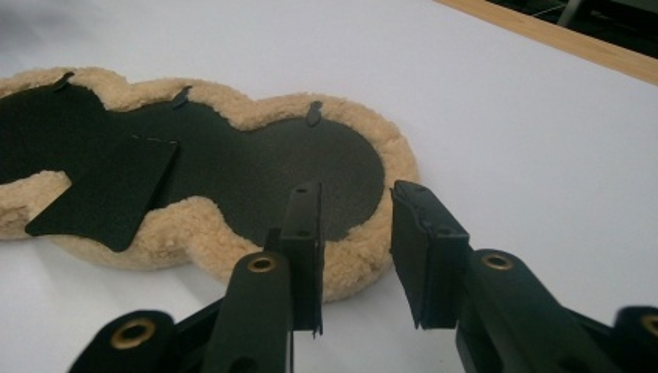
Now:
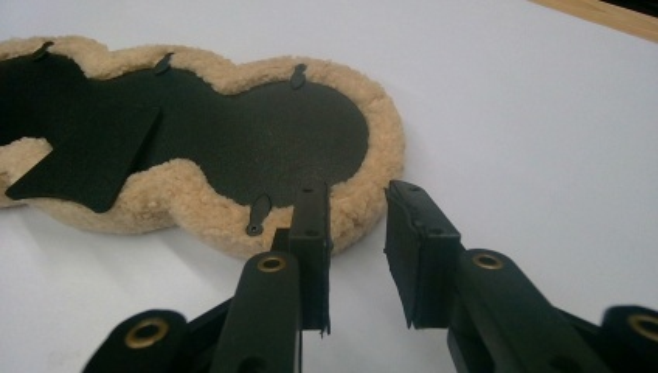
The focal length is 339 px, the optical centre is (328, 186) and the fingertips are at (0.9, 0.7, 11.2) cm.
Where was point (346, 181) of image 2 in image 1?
[363, 224]
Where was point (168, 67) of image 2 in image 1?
[185, 101]
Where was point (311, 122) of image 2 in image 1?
[328, 163]
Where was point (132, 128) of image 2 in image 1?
[151, 163]
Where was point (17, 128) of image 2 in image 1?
[37, 160]
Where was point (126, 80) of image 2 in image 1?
[144, 113]
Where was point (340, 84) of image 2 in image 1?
[356, 123]
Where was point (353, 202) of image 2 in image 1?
[370, 247]
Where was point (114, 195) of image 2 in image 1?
[132, 233]
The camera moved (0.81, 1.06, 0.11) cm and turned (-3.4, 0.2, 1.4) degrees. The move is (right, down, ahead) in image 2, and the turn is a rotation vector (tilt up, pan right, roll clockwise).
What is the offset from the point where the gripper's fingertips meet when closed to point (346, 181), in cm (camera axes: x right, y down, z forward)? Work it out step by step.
Same point in image 1: (363, 224)
Lens distortion: small
Corrected for the turn = (363, 224) rotated by (3.4, -0.2, -1.4) degrees = (362, 203)
Parallax in y = 203 - 181 = 22 px
Pixels from centre = 203 - 186 = 17 px
Depth = (focal length * move down - pixels from centre * move ahead) / parallax = (339 * 1.06 - 17 * 0.11) / 22 = (359.34 - 1.87) / 22 = 357.47 / 22 = 16.2 cm
Right of the camera = (x - centre x) * depth / focal length = (346 - 328) * 16.2 / 339 = 0.9 cm
Down from the camera = (y - centre y) * depth / focal length = (181 - 186) * 16.2 / 339 = -0.2 cm
Offset = (right, down, depth) - fingertips = (0.9, -0.2, 16.2) - (0.9, 0.7, 11.2) = (0.0, -0.9, 5.0) cm
Is that point where the fingertips would close? no
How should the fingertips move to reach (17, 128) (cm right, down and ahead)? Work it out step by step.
Same point in image 1: (37, 160)
Lens distortion: small
Corrected for the turn = (37, 160) rotated by (3.4, -0.2, -1.4) degrees = (32, 147)
Parallax in y = 147 - 128 = 19 px
Pixels from centre = 147 - 186 = -39 px
Depth = (focal length * move down - pixels from centre * move ahead) / parallax = (339 * 1.06 - (-39) * 0.11) / 19 = (359.34 - (-4.29)) / 19 = 363.63 / 19 = 19.1 cm
Right of the camera ≈ -17.7 cm
Down from the camera ≈ -3.3 cm
Offset = (right, down, depth) - fingertips = (-17.7, -3.3, 19.1) - (0.9, 0.7, 11.2) = (-18.6, -4.0, 7.9) cm
Is that point where the fingertips would close? no
